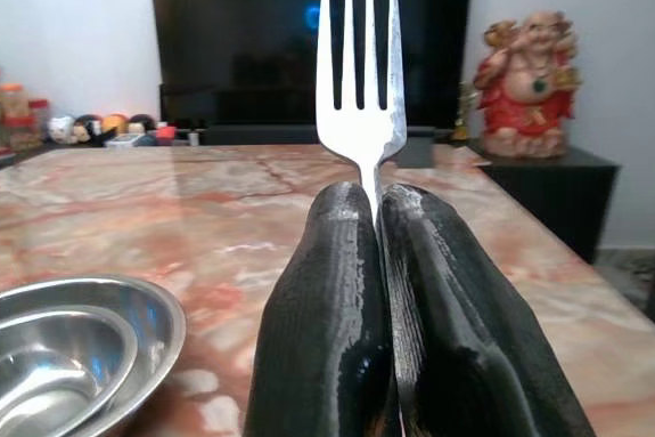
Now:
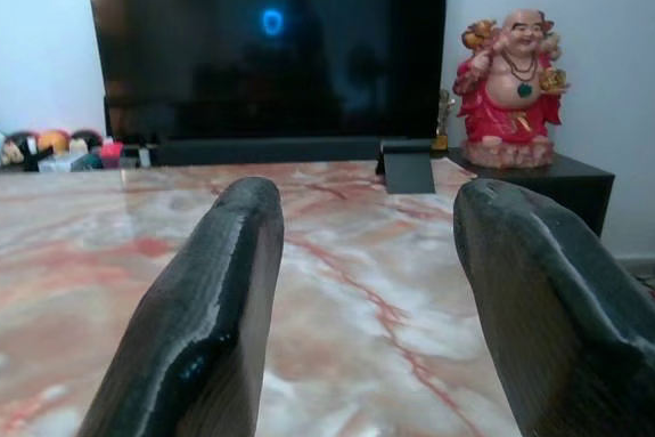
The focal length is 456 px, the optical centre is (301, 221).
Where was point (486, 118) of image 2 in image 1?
[504, 111]
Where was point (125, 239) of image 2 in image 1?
[198, 192]
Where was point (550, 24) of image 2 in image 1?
[569, 24]
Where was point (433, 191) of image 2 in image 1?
[433, 167]
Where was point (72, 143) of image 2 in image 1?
[131, 126]
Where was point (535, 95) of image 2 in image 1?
[550, 91]
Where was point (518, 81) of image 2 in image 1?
[534, 77]
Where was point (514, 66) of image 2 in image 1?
[531, 64]
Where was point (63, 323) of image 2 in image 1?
[170, 235]
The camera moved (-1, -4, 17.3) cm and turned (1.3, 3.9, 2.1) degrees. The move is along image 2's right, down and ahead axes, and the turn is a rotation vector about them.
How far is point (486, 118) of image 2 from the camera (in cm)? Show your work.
Same point in image 1: (504, 111)
Lens distortion: small
With the camera's turn undone = (504, 111) rotated by (-1.3, -3.9, -2.1) degrees = (463, 118)
Disparity in x = 463 − 486 = -23 px
Pixels from centre = 463 − 301 = 162 px
Depth = (focal length × move right − pixels from centre × move ahead) / disparity = (456 × (-1) − 162 × 17.3) / (-23) = (-456 − 2802.6) / (-23) = -3258.6 / (-23) = 141.7 cm
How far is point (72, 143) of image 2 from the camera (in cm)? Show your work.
Same point in image 1: (131, 126)
Lens distortion: small
With the camera's turn undone = (131, 126) rotated by (-1.3, -3.9, -2.1) degrees = (92, 141)
Disparity in x = 92 − 72 = 20 px
Pixels from centre = 92 − 301 = -209 px
Depth = (focal length × move right − pixels from centre × move ahead) / disparity = (456 × (-1) − (-209) × 17.3) / 20 = (-456 − (-3615.7)) / 20 = 3159.7 / 20 = 158.0 cm
